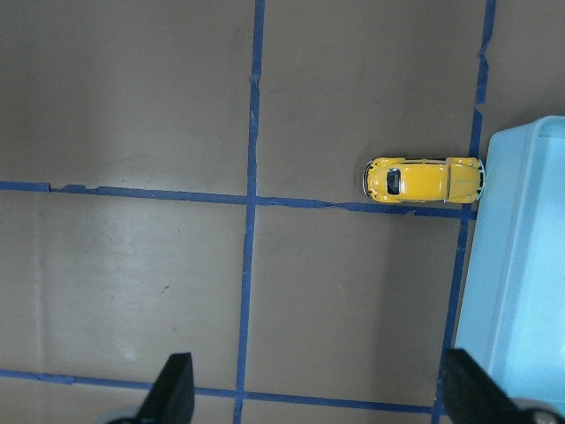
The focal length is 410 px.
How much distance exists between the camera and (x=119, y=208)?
0.470 meters

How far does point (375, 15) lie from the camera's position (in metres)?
0.423

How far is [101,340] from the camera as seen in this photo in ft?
1.639

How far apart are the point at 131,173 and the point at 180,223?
3.04 inches

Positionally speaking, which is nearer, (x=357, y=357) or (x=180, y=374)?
(x=180, y=374)

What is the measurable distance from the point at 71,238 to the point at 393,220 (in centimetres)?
37.1

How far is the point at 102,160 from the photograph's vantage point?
462 mm

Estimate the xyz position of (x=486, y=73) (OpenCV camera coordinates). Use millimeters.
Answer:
(211, -144, 428)

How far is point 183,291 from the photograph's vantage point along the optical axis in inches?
19.06

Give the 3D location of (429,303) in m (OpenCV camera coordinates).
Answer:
(0.167, 0.105, 0.472)

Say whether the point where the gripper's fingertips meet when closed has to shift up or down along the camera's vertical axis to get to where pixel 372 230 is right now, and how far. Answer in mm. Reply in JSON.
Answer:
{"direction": "up", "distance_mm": 36}

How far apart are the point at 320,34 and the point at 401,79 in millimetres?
97

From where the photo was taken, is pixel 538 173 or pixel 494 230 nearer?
pixel 494 230

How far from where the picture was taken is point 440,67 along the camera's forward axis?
0.429 metres

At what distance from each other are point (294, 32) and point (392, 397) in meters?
0.432

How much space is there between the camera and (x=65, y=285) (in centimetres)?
49.0

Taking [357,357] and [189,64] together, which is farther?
[357,357]

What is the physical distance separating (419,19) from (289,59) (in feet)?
0.458

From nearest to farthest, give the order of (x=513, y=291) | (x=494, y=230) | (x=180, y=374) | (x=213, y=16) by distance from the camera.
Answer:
(x=180, y=374)
(x=494, y=230)
(x=213, y=16)
(x=513, y=291)

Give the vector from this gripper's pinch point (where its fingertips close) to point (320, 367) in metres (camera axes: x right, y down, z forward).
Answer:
(0.032, 0.129, 0.332)

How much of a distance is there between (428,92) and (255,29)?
0.194 metres

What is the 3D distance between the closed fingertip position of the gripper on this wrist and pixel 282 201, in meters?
0.308

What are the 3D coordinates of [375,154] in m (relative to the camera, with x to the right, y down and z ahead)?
(0.100, -0.063, 0.448)

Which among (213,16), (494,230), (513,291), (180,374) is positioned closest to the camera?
(180,374)

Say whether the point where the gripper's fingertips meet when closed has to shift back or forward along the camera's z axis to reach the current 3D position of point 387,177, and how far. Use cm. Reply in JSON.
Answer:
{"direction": "forward", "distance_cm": 26.3}

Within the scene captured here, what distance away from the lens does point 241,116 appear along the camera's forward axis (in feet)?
1.464

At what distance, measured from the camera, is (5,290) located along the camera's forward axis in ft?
1.622
